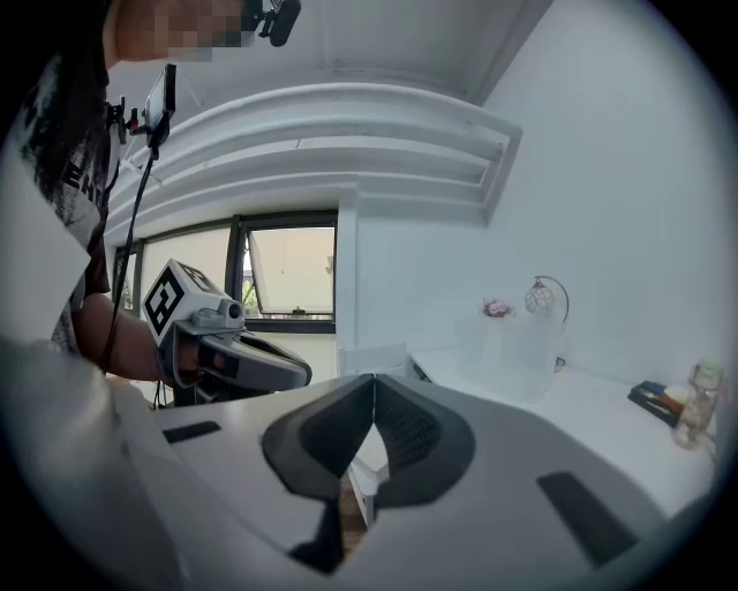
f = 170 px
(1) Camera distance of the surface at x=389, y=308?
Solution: ~39.7 in
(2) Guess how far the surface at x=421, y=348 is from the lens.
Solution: ~39.7 in
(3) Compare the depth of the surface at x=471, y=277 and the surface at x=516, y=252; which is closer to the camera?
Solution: the surface at x=516, y=252
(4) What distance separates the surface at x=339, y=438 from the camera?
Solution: ~2.7 in
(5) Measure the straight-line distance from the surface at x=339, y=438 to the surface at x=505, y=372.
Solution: ~30.2 in
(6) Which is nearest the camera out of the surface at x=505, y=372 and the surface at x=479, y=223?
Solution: the surface at x=505, y=372
